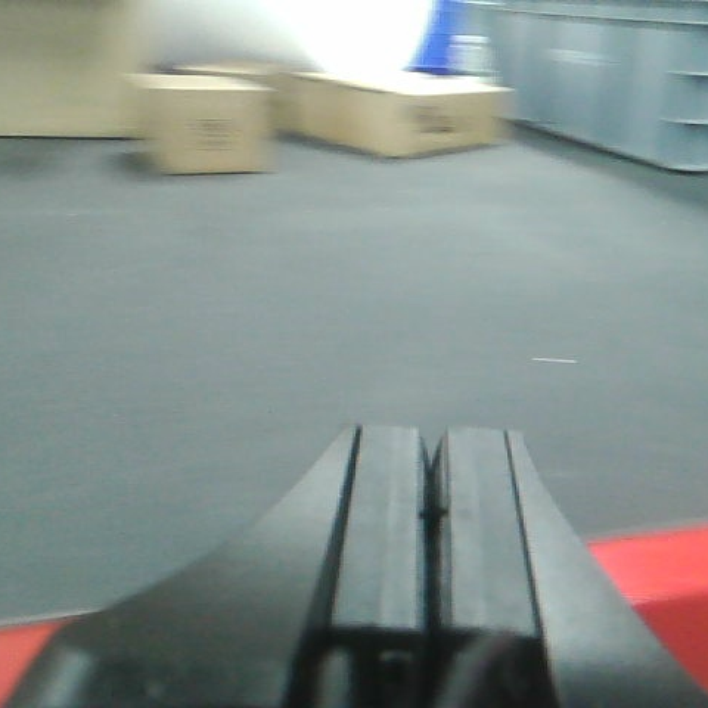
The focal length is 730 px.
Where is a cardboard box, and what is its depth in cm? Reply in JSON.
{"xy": [404, 114], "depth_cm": 94.6}
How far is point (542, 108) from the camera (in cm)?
117.6
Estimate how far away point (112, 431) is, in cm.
35.7
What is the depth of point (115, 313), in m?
0.48
